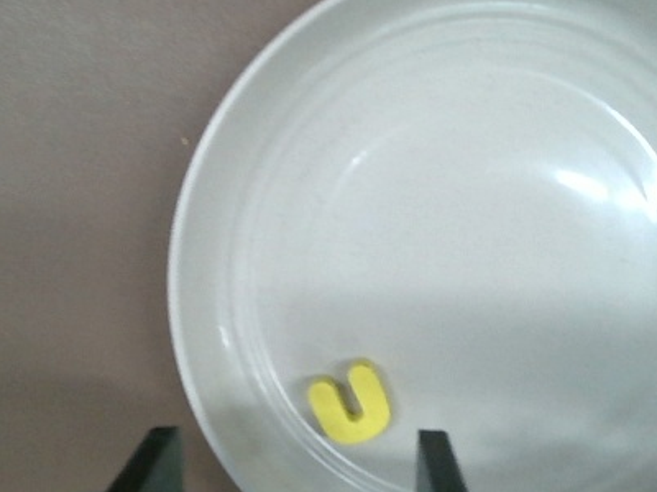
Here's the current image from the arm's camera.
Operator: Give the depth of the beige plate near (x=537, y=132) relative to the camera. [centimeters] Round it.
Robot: About 20 cm
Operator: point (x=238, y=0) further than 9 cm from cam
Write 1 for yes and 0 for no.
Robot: 1
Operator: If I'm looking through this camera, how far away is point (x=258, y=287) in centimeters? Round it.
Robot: About 21 cm
